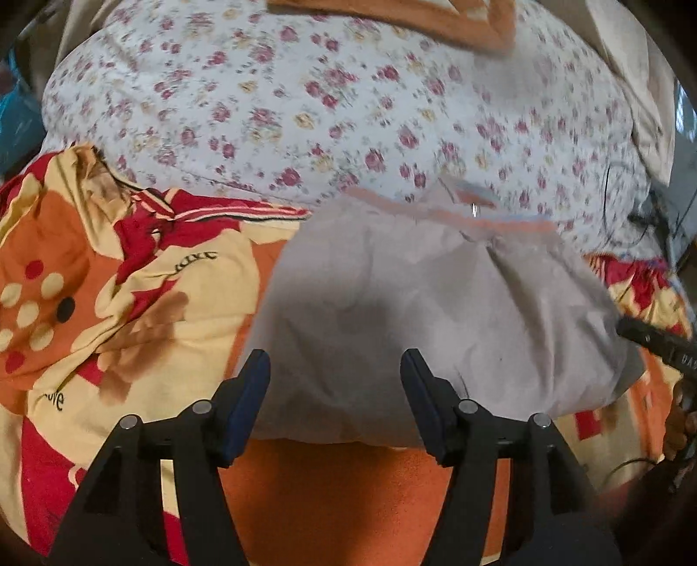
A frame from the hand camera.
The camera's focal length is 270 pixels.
The depth of the surface at column 324, row 87 is 29.0 cm.
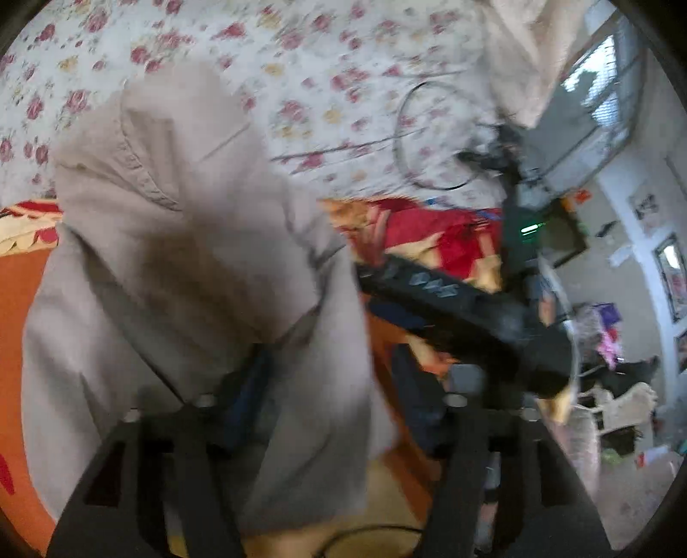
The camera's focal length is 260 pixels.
The depth of the surface at column 487, row 313 is 11.1 cm.
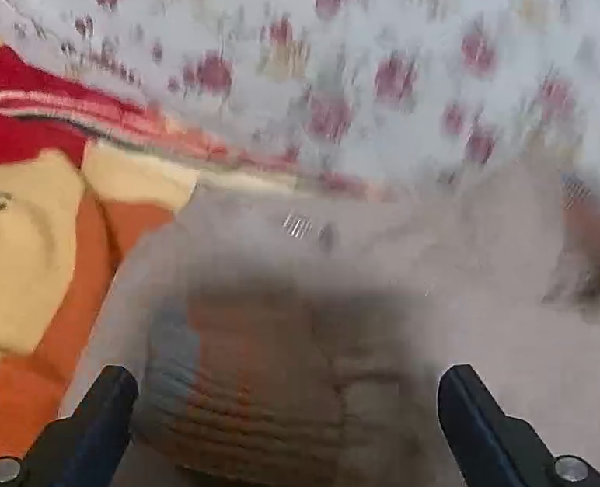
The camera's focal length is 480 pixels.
The depth of the surface at column 494, row 263 is 24.2 cm.
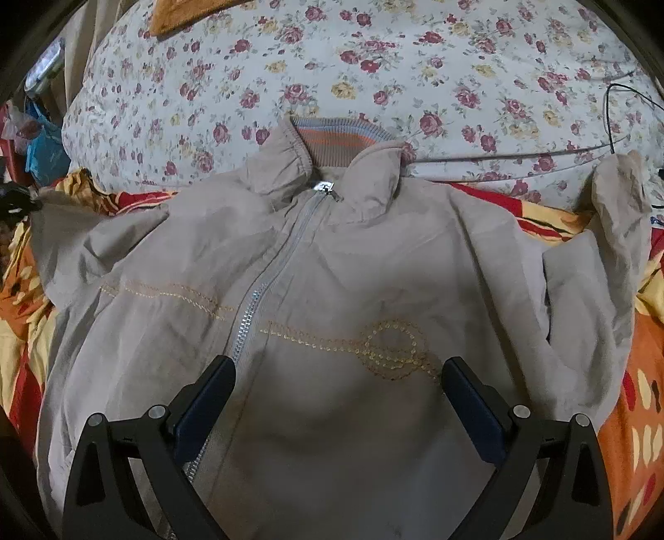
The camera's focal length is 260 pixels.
The depth of the surface at column 462, row 293 is 14.3 cm.
